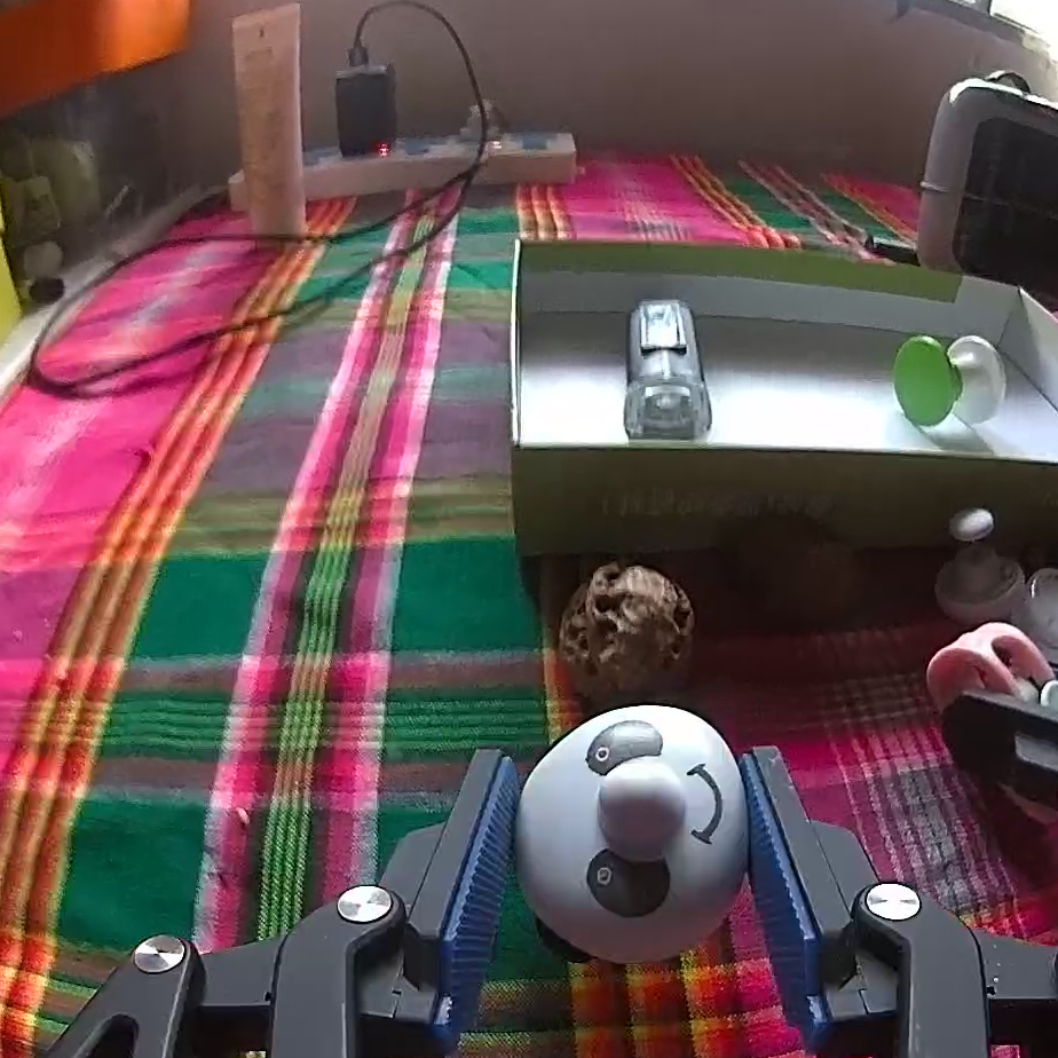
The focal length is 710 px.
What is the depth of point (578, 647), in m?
0.145
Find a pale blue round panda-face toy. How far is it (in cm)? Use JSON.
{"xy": [634, 804], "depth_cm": 10.1}
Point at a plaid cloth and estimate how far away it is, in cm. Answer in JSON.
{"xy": [202, 633], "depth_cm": 15.8}
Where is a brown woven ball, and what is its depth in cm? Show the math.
Pixel: (628, 623)
Opposite edges: (560, 628), (691, 643)
Span in pixels = sqrt((691 - 560)^2 + (643 - 628)^2) = 132 px
Real span: about 2.8 cm
Distance from the camera = focal length * real span / span in pixels = 710 * 2.8 / 132 = 15.1 cm
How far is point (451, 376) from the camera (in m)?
0.244
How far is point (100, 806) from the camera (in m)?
0.123
